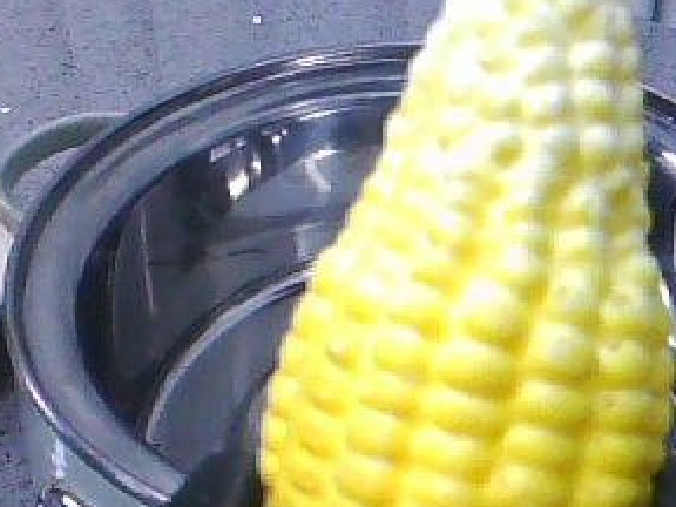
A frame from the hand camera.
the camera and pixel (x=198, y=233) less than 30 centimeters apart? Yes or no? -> no
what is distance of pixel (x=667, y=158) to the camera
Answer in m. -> 0.386
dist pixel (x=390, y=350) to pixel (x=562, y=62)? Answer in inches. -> 1.2
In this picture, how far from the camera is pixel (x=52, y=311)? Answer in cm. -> 33.3
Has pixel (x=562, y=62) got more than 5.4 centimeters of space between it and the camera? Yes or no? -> yes
